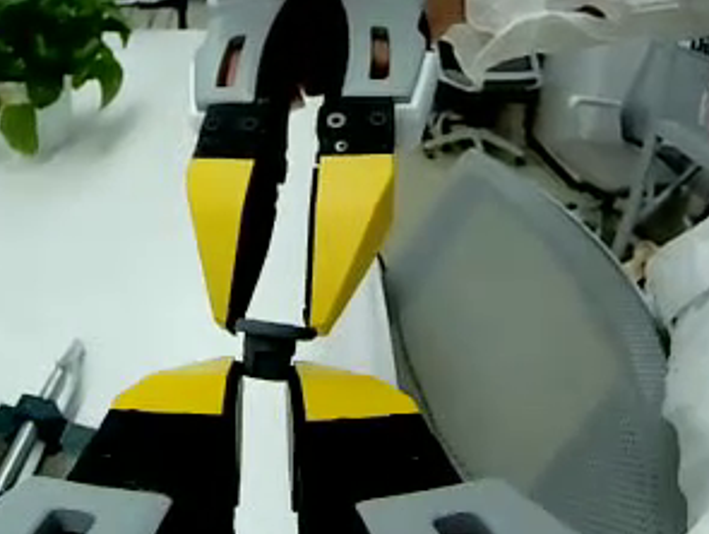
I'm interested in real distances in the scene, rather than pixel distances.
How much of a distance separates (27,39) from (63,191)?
236 mm

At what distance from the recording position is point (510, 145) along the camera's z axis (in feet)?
9.01

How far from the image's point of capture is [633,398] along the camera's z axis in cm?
25.9

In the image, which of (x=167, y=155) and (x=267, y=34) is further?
(x=167, y=155)

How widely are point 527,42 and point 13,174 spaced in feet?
2.31

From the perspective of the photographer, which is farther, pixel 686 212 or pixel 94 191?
pixel 686 212

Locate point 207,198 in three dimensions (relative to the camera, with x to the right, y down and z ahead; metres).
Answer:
(-0.041, -0.019, 0.136)

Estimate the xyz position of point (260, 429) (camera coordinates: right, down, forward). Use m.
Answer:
(-0.064, 0.124, 0.366)

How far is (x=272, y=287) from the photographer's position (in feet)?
1.67

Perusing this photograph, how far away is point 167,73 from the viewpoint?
3.757ft

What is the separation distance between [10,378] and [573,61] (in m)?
2.66

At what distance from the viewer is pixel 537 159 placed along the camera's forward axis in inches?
106.77

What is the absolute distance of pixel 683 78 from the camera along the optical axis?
164.9 centimetres

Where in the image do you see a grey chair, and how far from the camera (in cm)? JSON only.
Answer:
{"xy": [525, 357], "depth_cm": 35.5}

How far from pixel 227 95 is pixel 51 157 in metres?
0.70

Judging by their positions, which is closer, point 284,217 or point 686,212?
point 284,217

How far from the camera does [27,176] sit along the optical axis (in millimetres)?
621

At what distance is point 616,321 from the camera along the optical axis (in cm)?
29.3
